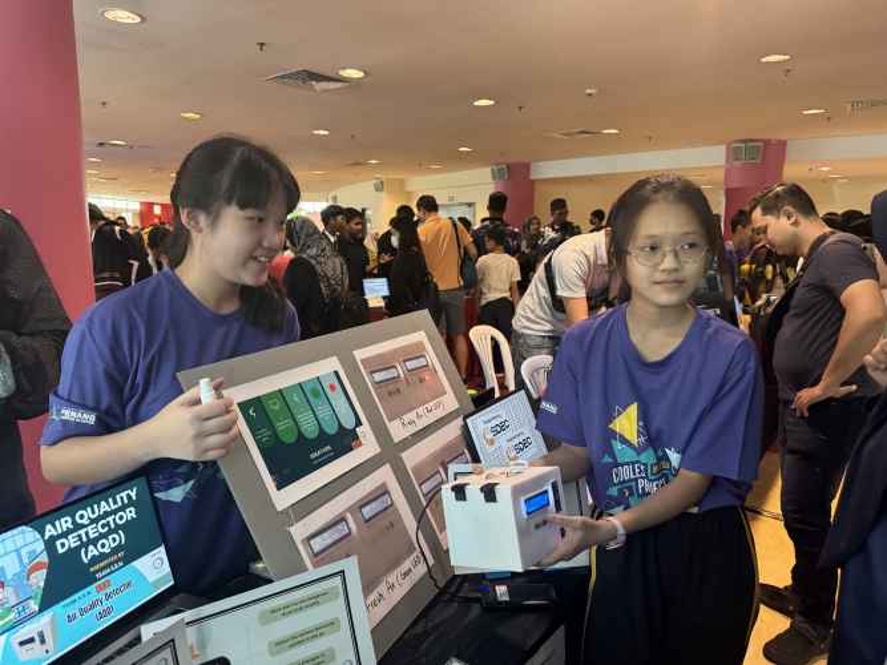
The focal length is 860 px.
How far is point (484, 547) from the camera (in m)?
1.261
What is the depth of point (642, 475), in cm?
144.5
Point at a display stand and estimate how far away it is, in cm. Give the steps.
Pixel: (333, 490)
Edges: (327, 335), (380, 655)
Apparent size = √((380 − 327)² + (655 − 335)²) = 324 px
Physical size ≈ 51.2 cm
Distance = focal length × physical size / apparent size = 860 × 51.2 / 324 = 135.9 cm
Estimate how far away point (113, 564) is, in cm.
117.3
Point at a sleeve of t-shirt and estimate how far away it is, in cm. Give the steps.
Pixel: (732, 423)
Edges: (717, 475), (753, 345)
Apparent size = √((753 − 717)² + (475 − 345)²) = 135 px
Physical size ≈ 22.1 cm
Distance = focal length × physical size / apparent size = 860 × 22.1 / 135 = 140.8 cm
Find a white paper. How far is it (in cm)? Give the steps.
Pixel: (367, 539)
Edges: (337, 496), (404, 595)
Apparent size = √((404 − 337)² + (595 − 496)²) = 120 px
Physical size ≈ 19.2 cm
Distance = focal length × physical size / apparent size = 860 × 19.2 / 120 = 137.6 cm
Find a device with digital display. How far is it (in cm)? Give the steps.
Pixel: (503, 518)
Edges: (450, 541), (563, 491)
Apparent size = √((563 − 450)² + (541 − 491)²) = 124 px
Physical size ≈ 18.2 cm
Distance = focal length × physical size / apparent size = 860 × 18.2 / 124 = 126.2 cm
